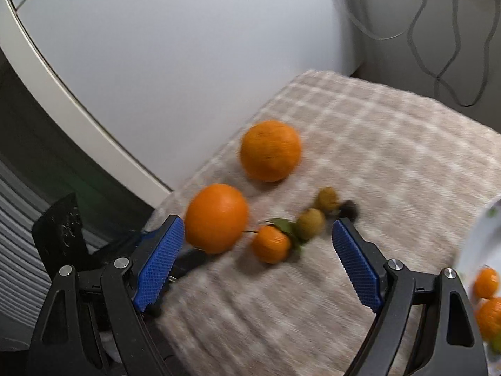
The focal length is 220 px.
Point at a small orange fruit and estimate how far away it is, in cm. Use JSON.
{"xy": [216, 214], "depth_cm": 19.6}
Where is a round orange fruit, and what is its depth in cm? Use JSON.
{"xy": [271, 246], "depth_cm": 17.6}
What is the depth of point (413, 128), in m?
0.213
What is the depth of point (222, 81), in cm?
32.3
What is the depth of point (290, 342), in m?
0.135
